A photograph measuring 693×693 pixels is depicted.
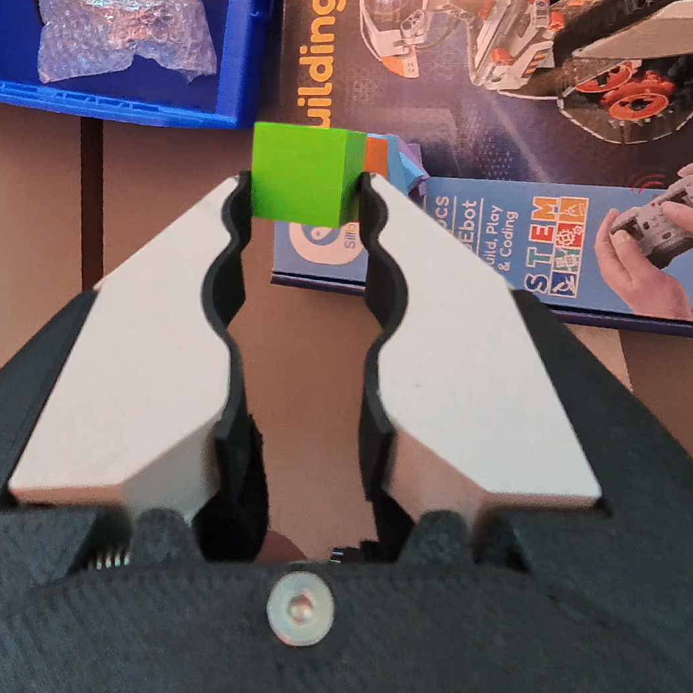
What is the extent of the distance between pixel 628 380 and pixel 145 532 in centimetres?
31.3

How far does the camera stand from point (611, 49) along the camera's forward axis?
14.9 centimetres

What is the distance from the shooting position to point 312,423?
391 millimetres

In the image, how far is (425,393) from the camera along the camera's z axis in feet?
0.26

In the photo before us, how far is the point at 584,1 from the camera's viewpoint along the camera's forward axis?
21.6 cm

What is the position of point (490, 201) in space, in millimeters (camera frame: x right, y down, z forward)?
(70, -74, 259)

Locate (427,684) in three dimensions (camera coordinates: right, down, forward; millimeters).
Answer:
(6, 27, 52)

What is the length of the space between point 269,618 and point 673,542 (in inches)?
1.73

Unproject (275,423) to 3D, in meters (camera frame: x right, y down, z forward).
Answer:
(-0.054, 0.049, 0.399)

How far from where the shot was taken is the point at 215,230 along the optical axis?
10.5cm

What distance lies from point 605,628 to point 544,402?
0.03 metres

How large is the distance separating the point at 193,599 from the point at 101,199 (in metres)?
0.39

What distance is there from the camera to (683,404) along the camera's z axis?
32.7 centimetres

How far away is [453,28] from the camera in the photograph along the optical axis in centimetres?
23.5

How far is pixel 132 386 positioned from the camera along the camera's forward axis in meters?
0.08

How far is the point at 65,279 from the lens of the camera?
0.41 m
